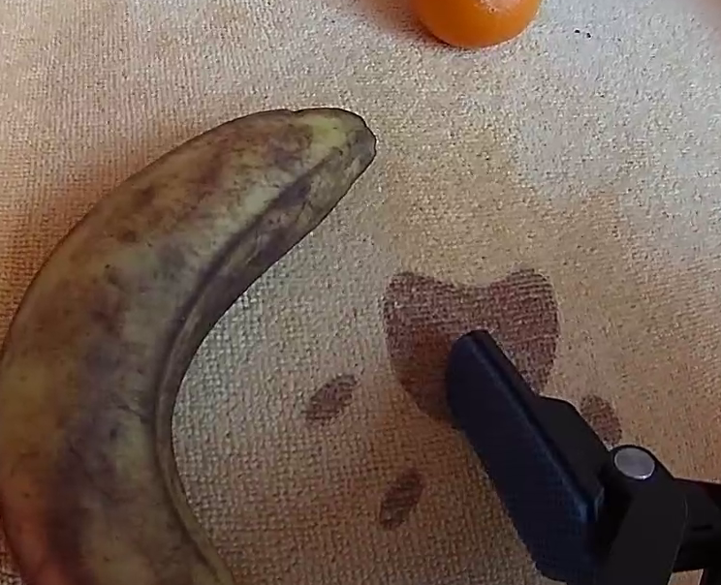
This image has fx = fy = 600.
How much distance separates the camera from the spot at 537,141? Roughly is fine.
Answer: 159 millimetres.
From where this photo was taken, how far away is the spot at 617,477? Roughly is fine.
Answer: 81 millimetres.
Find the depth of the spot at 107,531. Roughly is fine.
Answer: 80 millimetres.
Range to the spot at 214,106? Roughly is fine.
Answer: 142 millimetres.
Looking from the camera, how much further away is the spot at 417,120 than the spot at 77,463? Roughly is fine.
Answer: 72 millimetres.
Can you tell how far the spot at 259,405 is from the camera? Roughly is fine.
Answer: 115 millimetres.
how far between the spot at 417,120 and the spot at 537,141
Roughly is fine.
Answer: 36 millimetres.
